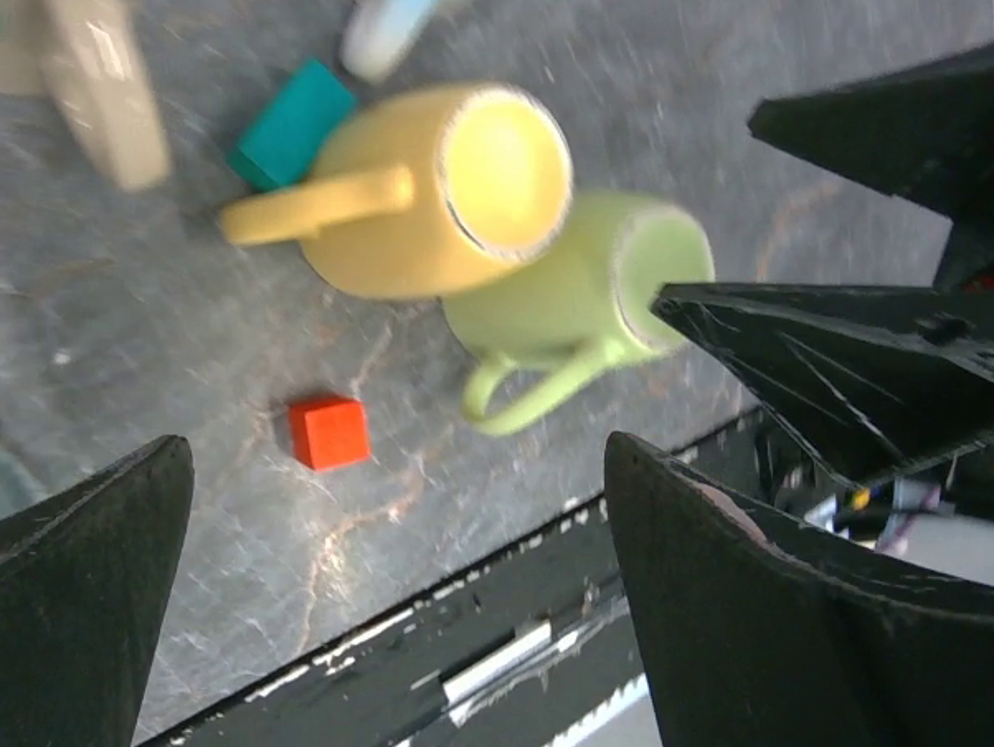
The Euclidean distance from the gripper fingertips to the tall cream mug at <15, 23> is 16 cm.
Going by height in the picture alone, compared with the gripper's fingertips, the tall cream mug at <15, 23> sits higher.
